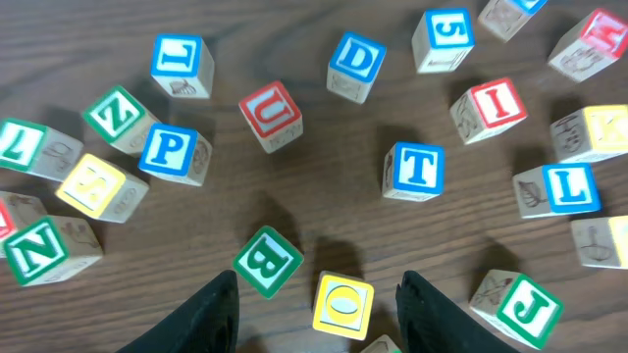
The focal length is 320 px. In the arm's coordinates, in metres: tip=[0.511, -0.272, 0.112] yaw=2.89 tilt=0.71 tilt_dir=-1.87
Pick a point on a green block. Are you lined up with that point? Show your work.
Green block: at (269, 259)
Going straight down, the gripper lands at: (307, 273)
Offset right in the image ≈ -0.022 m
Offset up in the image ≈ 0.008 m
Image right, in the arm's axes = (cos(yaw), sin(yaw)) = (cos(2.89), sin(2.89)) = (-0.969, 0.249)
Image up, in the arm's axes = (-sin(yaw), cos(yaw)) = (-0.249, -0.969)
Move = offset right × image right + offset up × image up = -0.022 × (-0.969, 0.249) + 0.008 × (-0.249, -0.969) = (0.019, -0.013) m
New position = tip + move = (0.511, -0.272) + (0.019, -0.013) = (0.530, -0.285) m
Length of the move = √(0.019² + (-0.013)²) = 0.023 m
Lined up (within 0.02 m)? 0.023 ≥ 0.02, so no
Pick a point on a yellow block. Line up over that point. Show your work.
Yellow block: at (343, 304)
Going straight down, the gripper lands at: (307, 273)
Offset right in the image ≈ 0.020 m
Offset up in the image ≈ -0.015 m
Image right, in the arm's axes = (cos(yaw), sin(yaw)) = (cos(2.89), sin(2.89)) = (-0.969, 0.249)
Image up, in the arm's axes = (-sin(yaw), cos(yaw)) = (-0.249, -0.969)
Move = offset right × image right + offset up × image up = 0.020 × (-0.969, 0.249) + (-0.015) × (-0.249, -0.969) = (-0.016, 0.020) m
New position = tip + move = (0.511, -0.272) + (-0.016, 0.020) = (0.495, -0.252) m
Length of the move = √((-0.016)² + 0.020²) = 0.026 m
Already lined up (within 0.02 m)? 0.026 ≥ 0.02, so no
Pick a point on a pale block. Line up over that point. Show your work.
Pale block: at (53, 249)
Going straight down, the gripper lands at: (307, 273)
Offset right in the image ≈ -0.142 m
Offset up in the image ≈ 0.012 m
Image right, in the arm's axes = (cos(yaw), sin(yaw)) = (cos(2.89), sin(2.89)) = (-0.969, 0.249)
Image up, in the arm's axes = (-sin(yaw), cos(yaw)) = (-0.249, -0.969)
Move = offset right × image right + offset up × image up = -0.142 × (-0.969, 0.249) + 0.012 × (-0.249, -0.969) = (0.135, -0.047) m
New position = tip + move = (0.511, -0.272) + (0.135, -0.047) = (0.646, -0.319) m
Length of the move = √(0.135² + (-0.047)²) = 0.143 m
Already lined up (within 0.02 m)? 0.143 ≥ 0.02, so no
